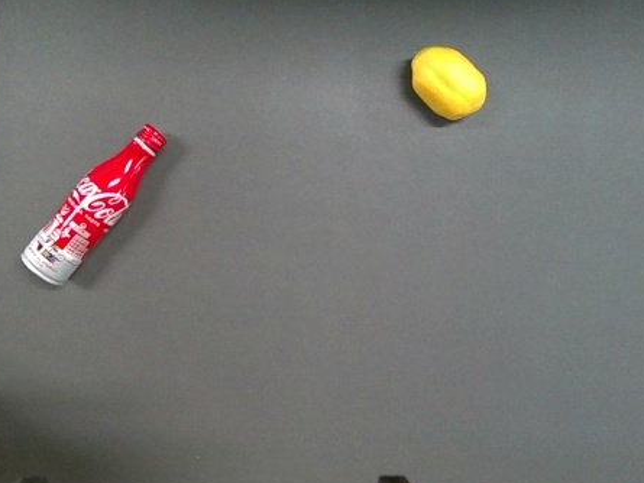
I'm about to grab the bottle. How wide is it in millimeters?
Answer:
49 mm.
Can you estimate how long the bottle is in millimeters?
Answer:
187 mm.
